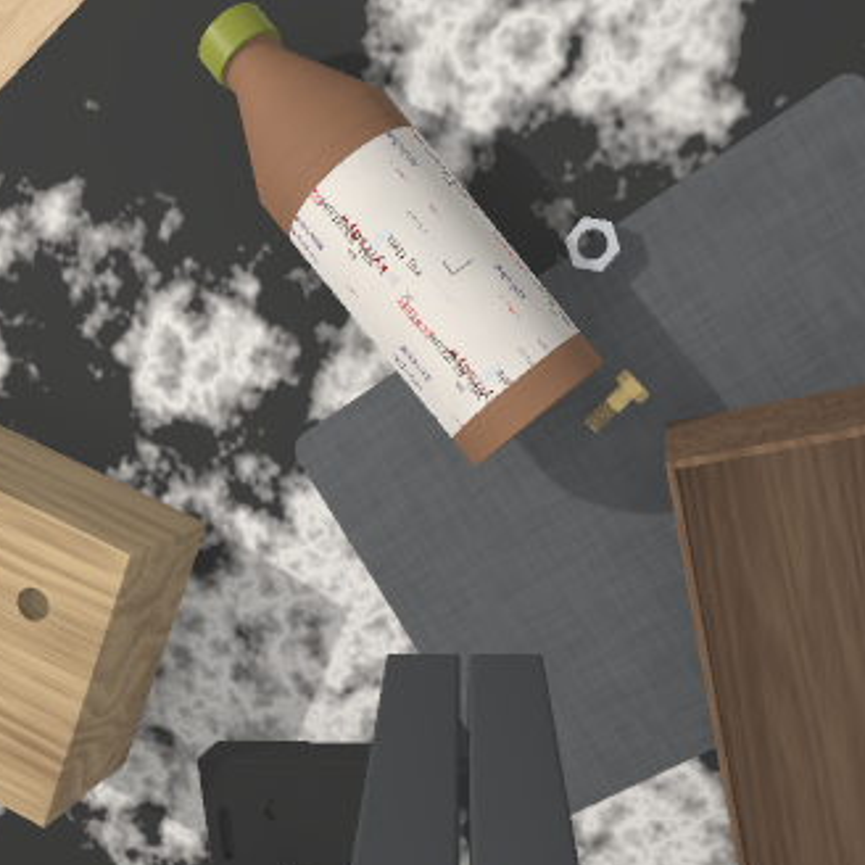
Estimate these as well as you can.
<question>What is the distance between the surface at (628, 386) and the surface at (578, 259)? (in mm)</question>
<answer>~54 mm</answer>
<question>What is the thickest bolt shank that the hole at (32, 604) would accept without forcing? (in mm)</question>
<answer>~15 mm</answer>
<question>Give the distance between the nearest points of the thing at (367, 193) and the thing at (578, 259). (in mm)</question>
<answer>~18 mm</answer>
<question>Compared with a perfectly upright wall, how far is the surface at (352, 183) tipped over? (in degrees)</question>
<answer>~81°</answer>
